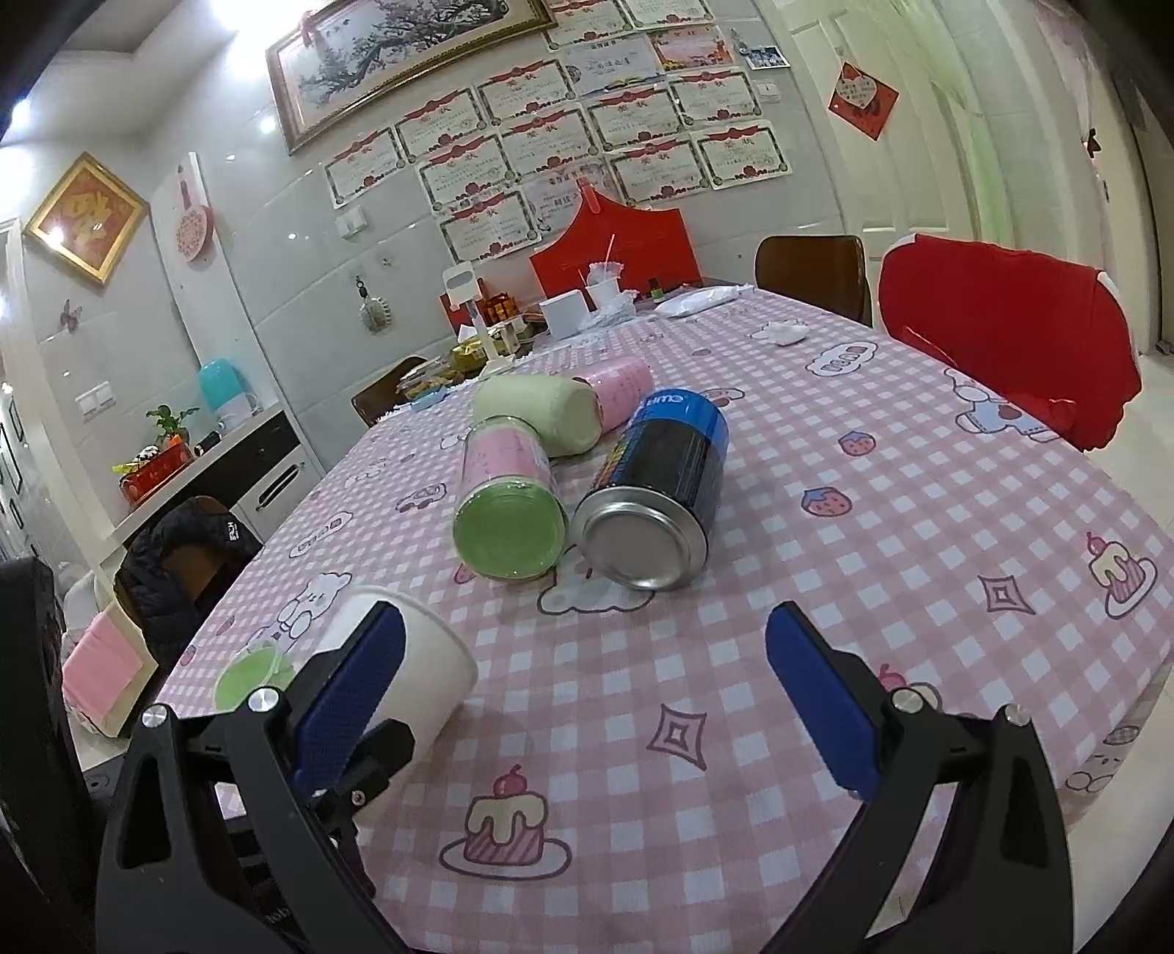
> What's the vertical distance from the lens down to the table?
16.0 cm
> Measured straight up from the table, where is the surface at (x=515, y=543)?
2.8 cm
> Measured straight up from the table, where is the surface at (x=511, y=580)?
0.0 cm
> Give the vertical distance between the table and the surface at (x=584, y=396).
4.7 cm
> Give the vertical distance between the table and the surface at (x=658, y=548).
3.5 cm
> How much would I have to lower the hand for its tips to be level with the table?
7.1 cm
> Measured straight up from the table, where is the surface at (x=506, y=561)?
1.9 cm
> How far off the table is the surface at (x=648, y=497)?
5.8 cm
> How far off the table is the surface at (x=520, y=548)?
2.4 cm
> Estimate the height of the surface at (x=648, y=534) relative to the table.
4.3 cm
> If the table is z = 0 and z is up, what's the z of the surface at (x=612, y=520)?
5.1 cm
